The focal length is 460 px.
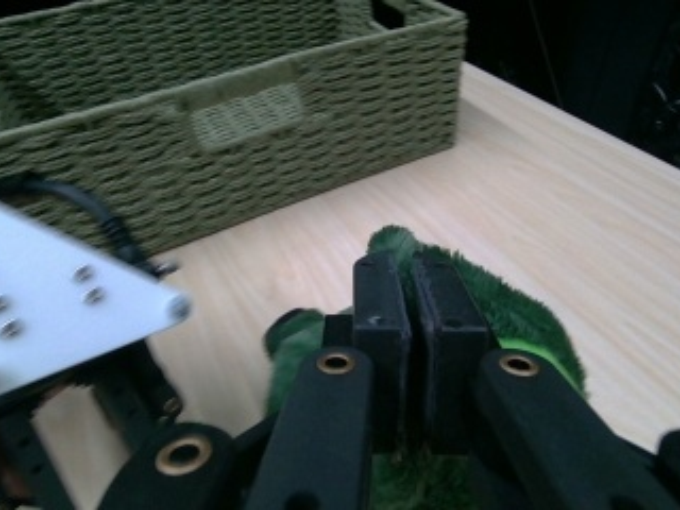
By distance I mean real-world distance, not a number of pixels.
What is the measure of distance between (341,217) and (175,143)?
138mm

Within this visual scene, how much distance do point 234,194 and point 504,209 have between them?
8.62 inches

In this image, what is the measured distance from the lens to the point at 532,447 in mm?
52

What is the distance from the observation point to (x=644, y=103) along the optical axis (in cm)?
126.3

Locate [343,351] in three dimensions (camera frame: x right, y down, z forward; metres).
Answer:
(0.001, 0.015, 0.072)

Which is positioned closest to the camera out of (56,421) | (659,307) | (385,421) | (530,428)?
(530,428)

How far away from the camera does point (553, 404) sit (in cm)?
5.9

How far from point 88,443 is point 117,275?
0.549ft

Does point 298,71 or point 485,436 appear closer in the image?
point 485,436

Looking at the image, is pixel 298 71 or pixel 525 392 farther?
pixel 298 71

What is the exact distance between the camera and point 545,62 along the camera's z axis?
4.619 feet

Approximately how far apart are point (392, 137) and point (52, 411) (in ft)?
1.05

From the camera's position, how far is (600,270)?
12.60 inches

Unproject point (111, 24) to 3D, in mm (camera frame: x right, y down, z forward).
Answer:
(-237, -240, 484)

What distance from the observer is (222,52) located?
1.790 ft

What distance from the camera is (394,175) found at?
422 millimetres

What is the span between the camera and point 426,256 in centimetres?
10.8
